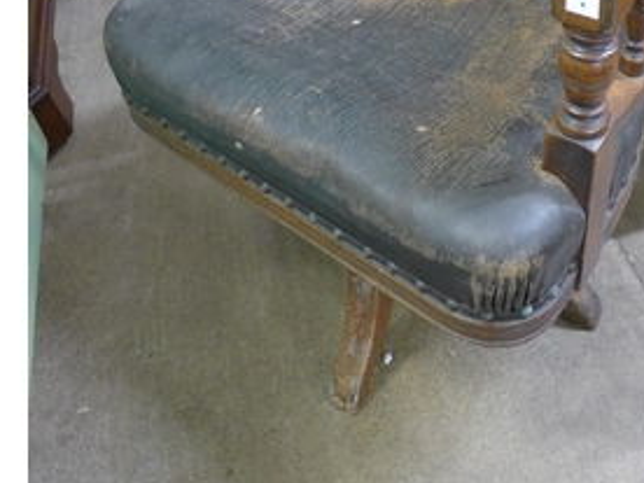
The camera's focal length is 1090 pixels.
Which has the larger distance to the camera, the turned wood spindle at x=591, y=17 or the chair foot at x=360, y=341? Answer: the chair foot
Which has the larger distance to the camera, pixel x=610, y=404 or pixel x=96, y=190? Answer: pixel x=96, y=190
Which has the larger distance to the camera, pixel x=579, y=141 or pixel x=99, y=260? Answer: pixel x=99, y=260
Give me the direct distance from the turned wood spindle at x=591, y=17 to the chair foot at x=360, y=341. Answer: 0.63 meters
